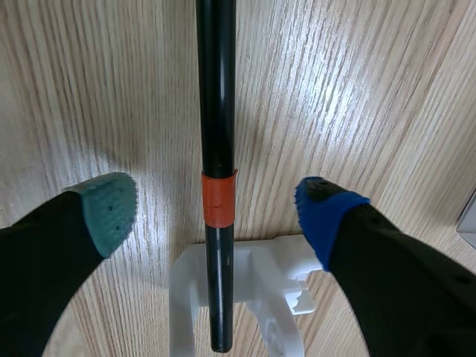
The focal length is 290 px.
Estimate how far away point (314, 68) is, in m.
0.12
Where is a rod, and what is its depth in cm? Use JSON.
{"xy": [216, 14], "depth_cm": 8.3}
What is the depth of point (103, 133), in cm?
11.3
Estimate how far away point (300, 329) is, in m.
0.23
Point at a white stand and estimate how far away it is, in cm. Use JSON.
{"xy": [273, 268], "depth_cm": 14.9}
